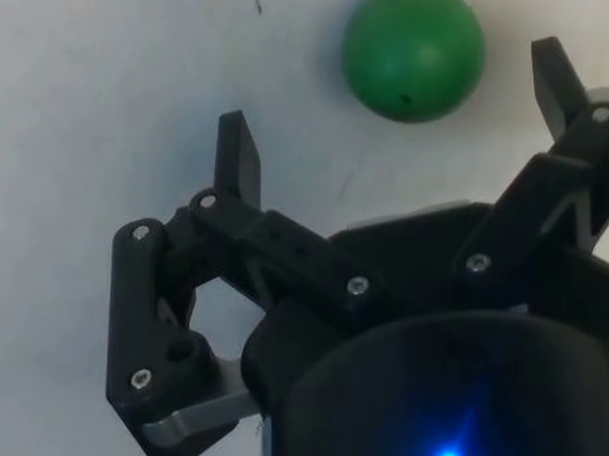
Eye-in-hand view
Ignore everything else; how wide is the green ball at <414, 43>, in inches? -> 1.6 inches
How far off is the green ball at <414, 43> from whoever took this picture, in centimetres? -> 23.4 centimetres
